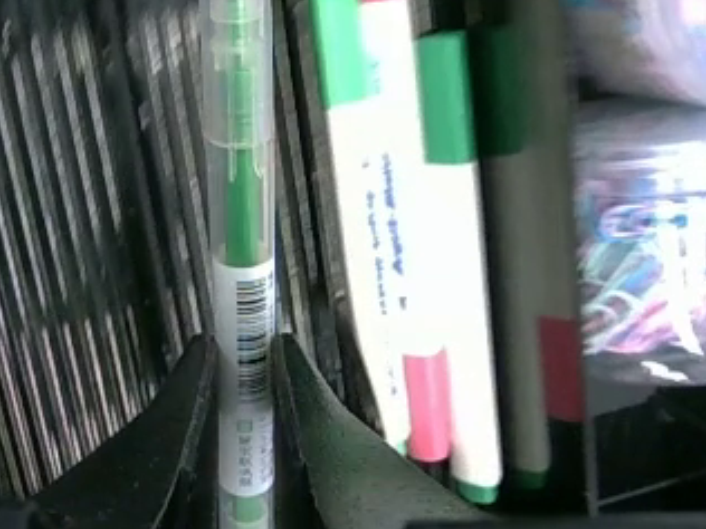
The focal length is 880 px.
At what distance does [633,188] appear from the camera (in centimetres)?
18.8

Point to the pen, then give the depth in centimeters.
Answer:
(237, 119), 12.9 centimeters

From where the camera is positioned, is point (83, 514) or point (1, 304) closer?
point (83, 514)

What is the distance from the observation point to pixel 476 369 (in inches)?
8.95

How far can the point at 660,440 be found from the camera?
10.43 inches

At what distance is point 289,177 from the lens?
0.667 ft

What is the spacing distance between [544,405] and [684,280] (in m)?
0.047

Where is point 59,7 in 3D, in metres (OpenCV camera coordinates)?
(-0.063, -0.055, 0.179)

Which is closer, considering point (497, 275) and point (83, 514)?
point (83, 514)

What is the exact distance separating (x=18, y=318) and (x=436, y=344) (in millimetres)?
100

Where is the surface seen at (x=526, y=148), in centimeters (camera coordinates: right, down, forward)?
(3.8, -2.6, 20.0)

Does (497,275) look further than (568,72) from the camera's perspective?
Yes

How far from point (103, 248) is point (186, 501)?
0.413 ft

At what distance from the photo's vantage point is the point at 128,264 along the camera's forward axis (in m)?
0.199

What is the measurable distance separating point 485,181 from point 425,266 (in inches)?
0.98

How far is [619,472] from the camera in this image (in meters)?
0.263

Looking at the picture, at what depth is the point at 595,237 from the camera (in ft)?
0.634

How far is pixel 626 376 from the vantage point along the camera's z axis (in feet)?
0.667
